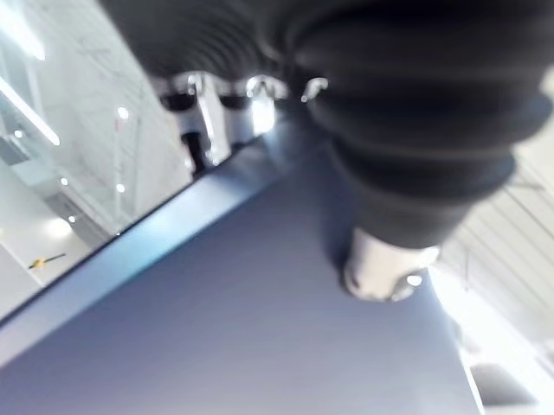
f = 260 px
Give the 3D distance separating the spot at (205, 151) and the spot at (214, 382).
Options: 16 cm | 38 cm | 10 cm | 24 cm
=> 10 cm
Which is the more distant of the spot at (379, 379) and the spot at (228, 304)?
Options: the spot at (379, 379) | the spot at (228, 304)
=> the spot at (379, 379)
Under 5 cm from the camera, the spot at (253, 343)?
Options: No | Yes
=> No
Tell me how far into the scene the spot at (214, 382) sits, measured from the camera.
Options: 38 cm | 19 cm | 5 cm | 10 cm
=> 10 cm
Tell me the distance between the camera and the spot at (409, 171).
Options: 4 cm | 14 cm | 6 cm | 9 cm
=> 6 cm
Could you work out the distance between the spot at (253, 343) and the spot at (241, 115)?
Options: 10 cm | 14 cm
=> 10 cm
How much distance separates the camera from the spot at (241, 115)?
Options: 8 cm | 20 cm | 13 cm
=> 13 cm
